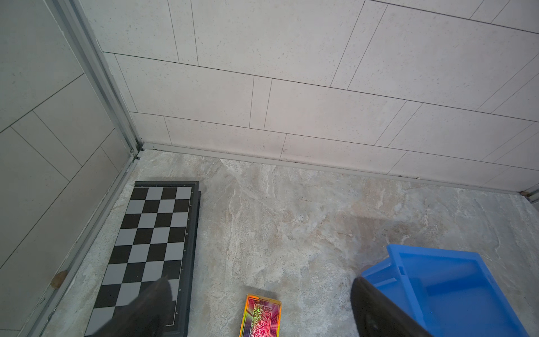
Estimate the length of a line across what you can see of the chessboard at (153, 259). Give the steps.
Actual size: about 12.8 cm
Edge pixels: (110, 255), (193, 263)
Apparent size = sqrt((193 - 110)^2 + (263 - 255)^2) = 83 px
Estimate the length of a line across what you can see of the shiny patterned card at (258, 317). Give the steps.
Actual size: about 5.6 cm
Edge pixels: (243, 315), (279, 321)
Apparent size = sqrt((279 - 243)^2 + (321 - 315)^2) = 36 px
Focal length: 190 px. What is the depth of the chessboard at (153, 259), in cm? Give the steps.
Depth = focal length * actual size / apparent size = 190 * 12.8 / 83 = 29.3 cm
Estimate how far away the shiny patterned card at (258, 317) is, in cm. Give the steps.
Depth = focal length * actual size / apparent size = 190 * 5.6 / 36 = 29.6 cm
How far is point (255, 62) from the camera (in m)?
0.35
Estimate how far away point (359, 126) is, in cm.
43.5
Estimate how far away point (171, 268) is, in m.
0.30
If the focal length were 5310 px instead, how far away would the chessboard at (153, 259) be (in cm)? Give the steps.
Depth = focal length * actual size / apparent size = 5310 * 12.8 / 83 = 818.9 cm
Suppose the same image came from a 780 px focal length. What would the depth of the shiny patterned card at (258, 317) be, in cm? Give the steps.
Depth = focal length * actual size / apparent size = 780 * 5.6 / 36 = 121.3 cm
